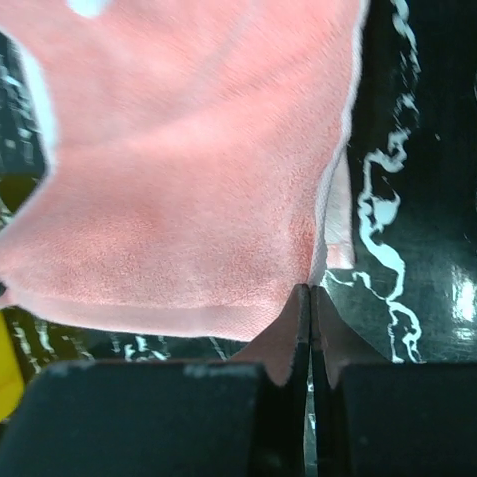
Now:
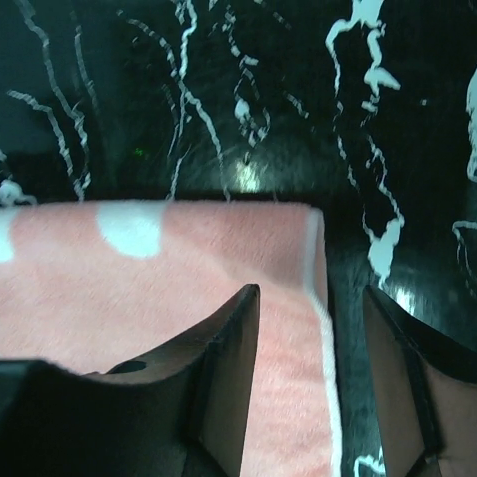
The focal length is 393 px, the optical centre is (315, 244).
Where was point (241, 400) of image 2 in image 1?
on the gripper
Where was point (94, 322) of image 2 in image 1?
[136, 16]
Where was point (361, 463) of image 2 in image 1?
[372, 161]
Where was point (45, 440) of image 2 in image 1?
on the gripper
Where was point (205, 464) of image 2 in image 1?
on the gripper
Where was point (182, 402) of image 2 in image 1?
on the gripper
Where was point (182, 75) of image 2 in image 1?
out of view
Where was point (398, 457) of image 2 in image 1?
on the gripper
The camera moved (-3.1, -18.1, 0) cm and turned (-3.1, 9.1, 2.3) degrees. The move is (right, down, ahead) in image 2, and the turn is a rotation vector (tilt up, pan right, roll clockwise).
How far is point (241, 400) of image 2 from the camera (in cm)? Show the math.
Same point in image 1: it moves with the camera, so can't triangulate
Estimated depth: about 11.2 cm
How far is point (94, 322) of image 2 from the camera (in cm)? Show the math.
Same point in image 1: (136, 16)
Lens distortion: small
With the camera's turn undone = (136, 16) rotated by (3.1, -9.1, -2.3) degrees = (34, -28)
Disparity in y = -28 - 322 = -350 px
Pixels from centre = -28 - 244 = -272 px
Depth = (focal length * move down - pixels from centre * move ahead) / disparity = (393 * (-18.1) - (-272) * 0) / (-350) = (-7113.3 - 0) / (-350) = -7113.3 / (-350) = 20.3 cm
